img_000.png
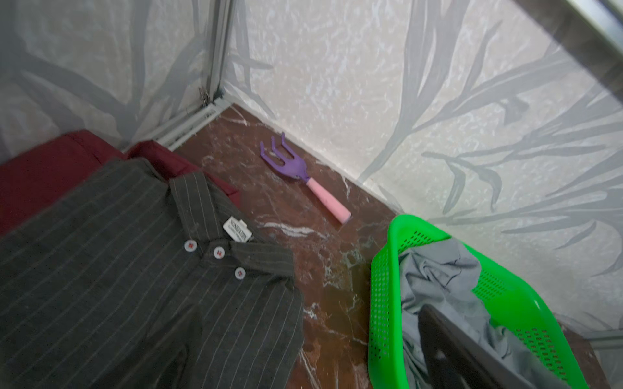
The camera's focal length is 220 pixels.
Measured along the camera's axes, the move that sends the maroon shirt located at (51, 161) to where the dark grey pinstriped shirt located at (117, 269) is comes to 123 mm to the right, 93 mm down and 57 mm back.
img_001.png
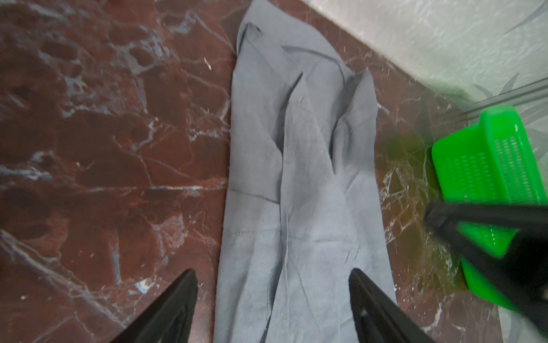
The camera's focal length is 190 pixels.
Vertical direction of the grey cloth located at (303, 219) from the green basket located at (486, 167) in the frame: down
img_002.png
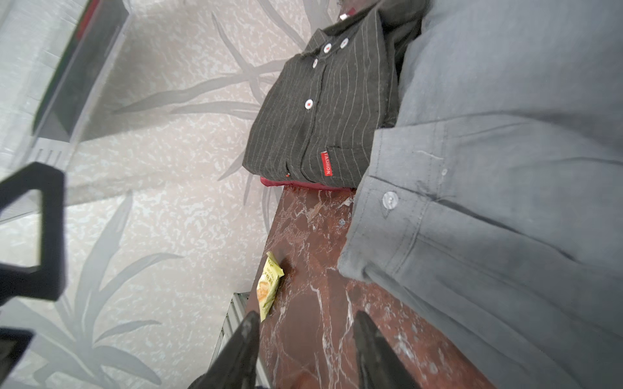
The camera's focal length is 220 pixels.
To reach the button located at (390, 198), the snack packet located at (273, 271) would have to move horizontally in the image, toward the right.
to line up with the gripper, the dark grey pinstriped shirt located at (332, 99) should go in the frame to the left.
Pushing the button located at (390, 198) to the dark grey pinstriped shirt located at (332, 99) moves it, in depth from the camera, farther
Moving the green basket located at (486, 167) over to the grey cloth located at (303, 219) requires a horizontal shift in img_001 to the left.
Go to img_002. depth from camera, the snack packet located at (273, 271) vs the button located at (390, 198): farther
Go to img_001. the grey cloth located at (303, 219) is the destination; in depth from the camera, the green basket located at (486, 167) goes closer
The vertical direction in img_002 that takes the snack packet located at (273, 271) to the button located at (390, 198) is up.
